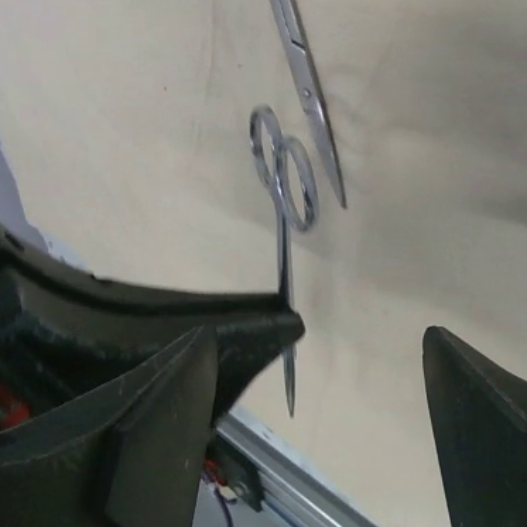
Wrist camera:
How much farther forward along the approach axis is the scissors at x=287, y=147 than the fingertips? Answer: About 10.5 centimetres
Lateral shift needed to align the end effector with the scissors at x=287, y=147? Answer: Left: 1.4 centimetres
